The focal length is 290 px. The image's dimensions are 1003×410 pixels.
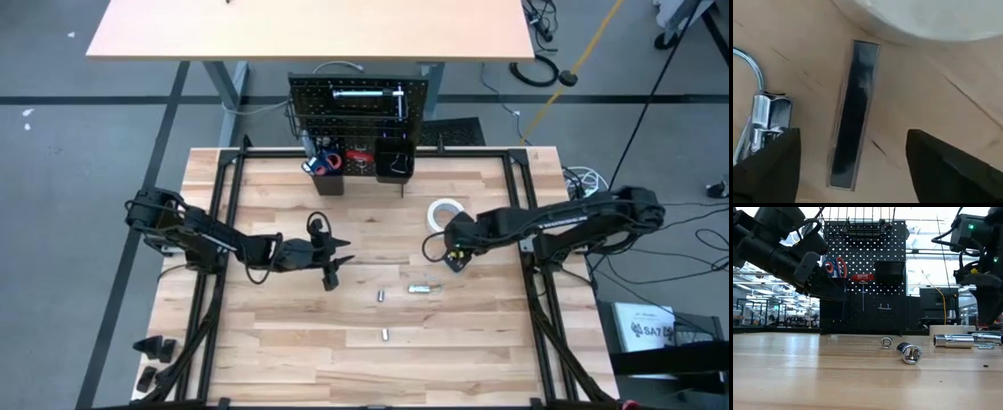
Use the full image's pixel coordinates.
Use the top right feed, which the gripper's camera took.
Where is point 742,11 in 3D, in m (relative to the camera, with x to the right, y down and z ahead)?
(-0.063, -0.045, 0.133)

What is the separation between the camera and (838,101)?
0.146 metres

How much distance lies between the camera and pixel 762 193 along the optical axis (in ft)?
0.202

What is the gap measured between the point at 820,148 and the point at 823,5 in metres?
0.073

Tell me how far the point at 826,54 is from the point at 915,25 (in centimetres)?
5.1

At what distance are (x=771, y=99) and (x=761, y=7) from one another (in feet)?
0.159

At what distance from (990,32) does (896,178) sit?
0.281 feet

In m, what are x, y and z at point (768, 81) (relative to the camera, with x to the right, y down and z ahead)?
(-0.051, -0.010, 0.140)

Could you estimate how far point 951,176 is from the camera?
8.0cm

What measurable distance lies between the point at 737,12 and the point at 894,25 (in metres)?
0.080

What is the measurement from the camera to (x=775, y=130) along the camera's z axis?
126mm

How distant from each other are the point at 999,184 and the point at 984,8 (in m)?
0.070

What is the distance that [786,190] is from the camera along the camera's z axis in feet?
0.268

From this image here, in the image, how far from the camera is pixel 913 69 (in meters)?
0.151

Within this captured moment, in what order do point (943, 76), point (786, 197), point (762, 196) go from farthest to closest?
point (943, 76) > point (786, 197) > point (762, 196)

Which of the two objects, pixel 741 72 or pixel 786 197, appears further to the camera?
pixel 741 72

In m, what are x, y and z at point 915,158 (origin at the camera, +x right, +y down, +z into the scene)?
(0.015, 0.019, 0.102)

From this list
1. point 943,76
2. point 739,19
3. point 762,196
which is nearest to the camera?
point 762,196

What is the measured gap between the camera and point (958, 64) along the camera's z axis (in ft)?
0.506

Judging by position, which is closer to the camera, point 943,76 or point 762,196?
point 762,196

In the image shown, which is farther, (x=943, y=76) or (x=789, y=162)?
(x=943, y=76)

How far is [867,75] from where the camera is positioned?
132 millimetres

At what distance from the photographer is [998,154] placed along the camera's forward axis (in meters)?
0.164
